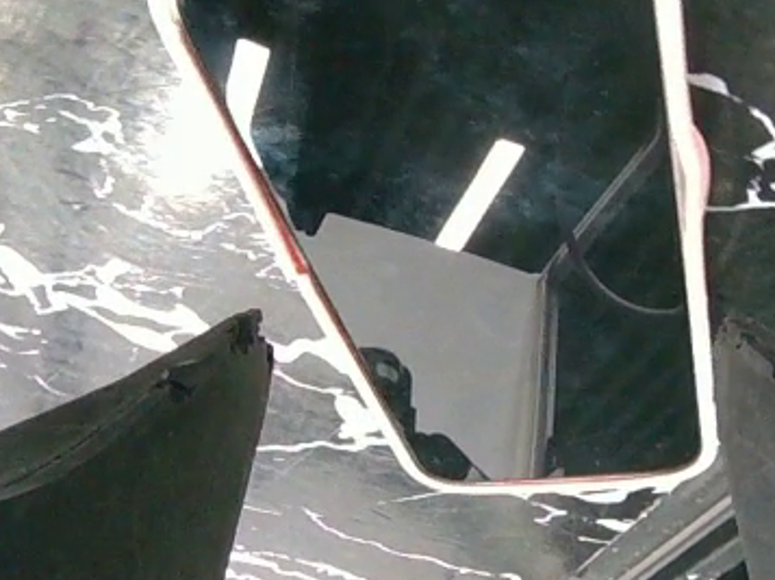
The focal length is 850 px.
What is the depth gap between the gripper fingertips and the phone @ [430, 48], along the approach direction only? (in cm) Roughly is fine.
2
